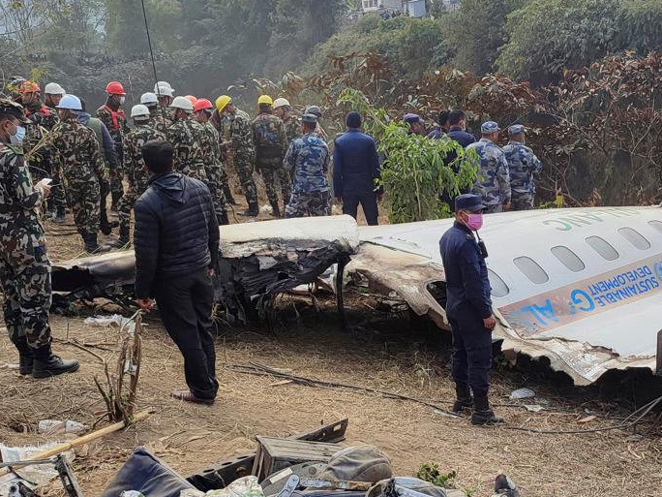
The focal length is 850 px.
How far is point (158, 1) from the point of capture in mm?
67946

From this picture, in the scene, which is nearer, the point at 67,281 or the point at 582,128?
the point at 67,281

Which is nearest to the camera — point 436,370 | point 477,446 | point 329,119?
point 477,446

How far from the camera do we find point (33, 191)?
6.49 meters

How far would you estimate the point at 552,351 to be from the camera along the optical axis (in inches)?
298

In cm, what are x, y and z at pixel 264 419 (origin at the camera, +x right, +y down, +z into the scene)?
(-50, 133, 669)

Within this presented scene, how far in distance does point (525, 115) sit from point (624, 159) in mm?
2462

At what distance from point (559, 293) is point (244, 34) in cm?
5149

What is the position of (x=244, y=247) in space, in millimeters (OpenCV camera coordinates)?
(-822, -5, 8455)

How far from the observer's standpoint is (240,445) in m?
5.98

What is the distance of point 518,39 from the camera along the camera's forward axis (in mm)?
25204

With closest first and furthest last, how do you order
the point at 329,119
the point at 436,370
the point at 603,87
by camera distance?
1. the point at 436,370
2. the point at 603,87
3. the point at 329,119

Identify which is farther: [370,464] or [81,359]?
[81,359]

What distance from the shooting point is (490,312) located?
6880 mm

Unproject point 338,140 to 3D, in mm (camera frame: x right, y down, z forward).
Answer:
(126, -1530, 12299)

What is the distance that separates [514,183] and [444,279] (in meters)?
4.91

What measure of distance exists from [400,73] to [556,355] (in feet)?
86.3

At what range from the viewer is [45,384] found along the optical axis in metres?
6.84

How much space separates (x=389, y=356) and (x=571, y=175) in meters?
9.93

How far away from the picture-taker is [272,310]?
30.4ft

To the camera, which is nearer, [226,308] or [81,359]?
[81,359]

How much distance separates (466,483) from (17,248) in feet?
12.0

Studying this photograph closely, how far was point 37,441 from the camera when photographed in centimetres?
584
